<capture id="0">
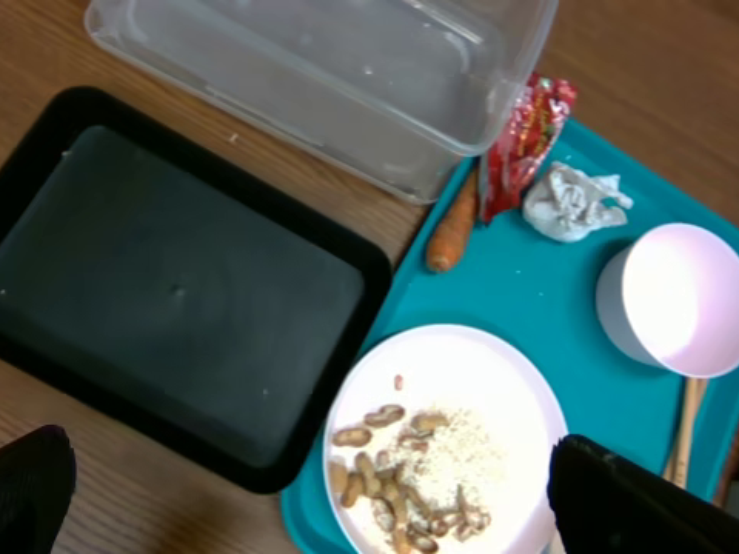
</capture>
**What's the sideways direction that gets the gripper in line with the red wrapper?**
right

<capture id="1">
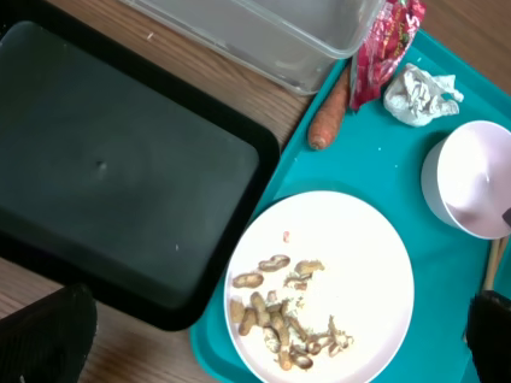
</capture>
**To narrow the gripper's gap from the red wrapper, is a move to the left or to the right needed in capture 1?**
right

